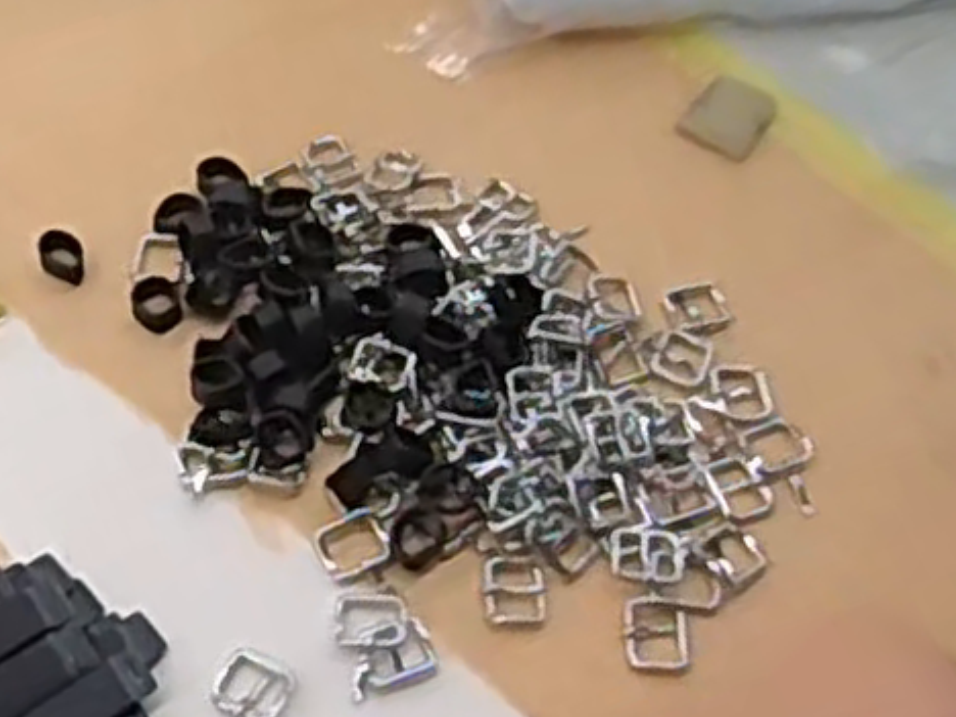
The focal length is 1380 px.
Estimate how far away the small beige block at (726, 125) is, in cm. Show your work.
Opposite edges: (692, 99), (765, 138)
Real span ≈ 3.3 cm
Apparent span = √((765 − 692)² + (138 − 99)²) = 83 px
Distance = focal length × real span ÷ apparent span = 1380 × 3.3 ÷ 83 = 54.9 cm
